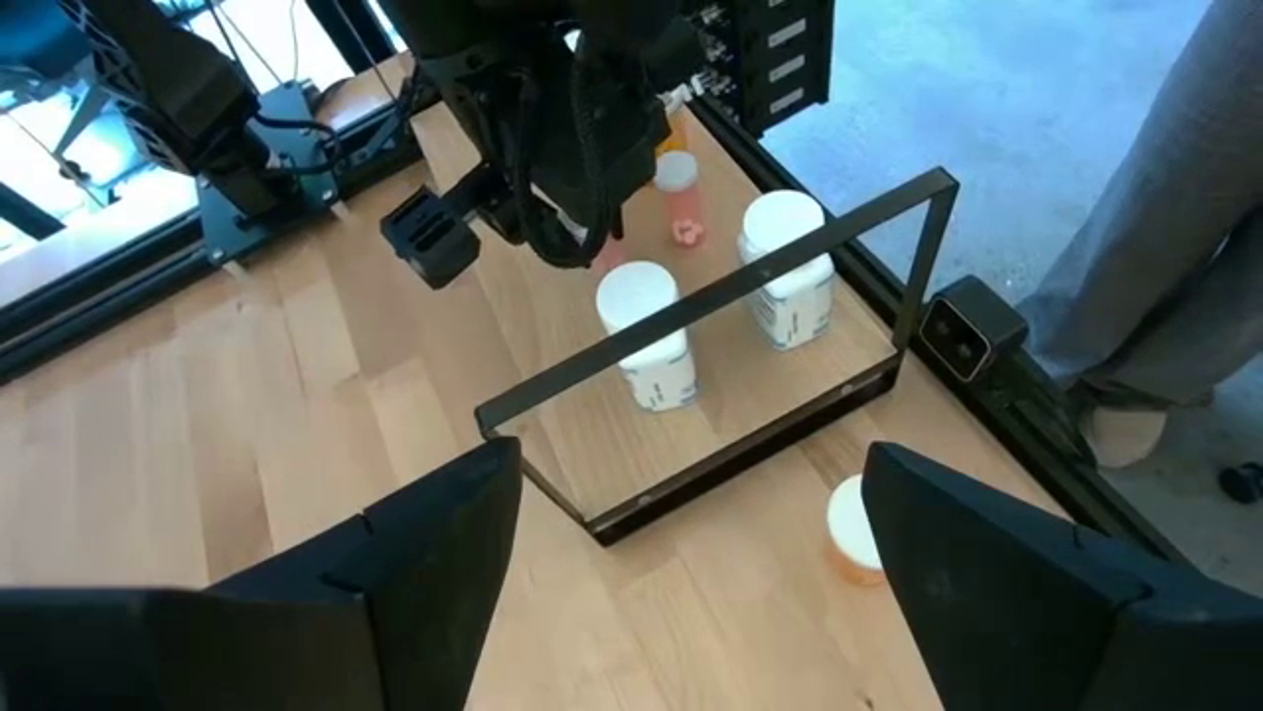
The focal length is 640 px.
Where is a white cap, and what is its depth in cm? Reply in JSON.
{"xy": [677, 164], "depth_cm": 37.5}
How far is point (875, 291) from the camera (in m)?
0.424
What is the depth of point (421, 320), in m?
0.497
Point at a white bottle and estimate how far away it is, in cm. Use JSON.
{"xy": [792, 305], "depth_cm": 33.0}
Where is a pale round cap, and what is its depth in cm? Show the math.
Pixel: (849, 516)
Endpoints: (841, 485), (859, 566)
Size in the image = √((859 - 841)² + (566 - 485)²) = 83 px
Physical size ≈ 3.7 cm
Depth = focal length × physical size / size in the image = 640 × 3.7 / 83 = 28.5 cm
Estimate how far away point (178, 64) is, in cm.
45.1
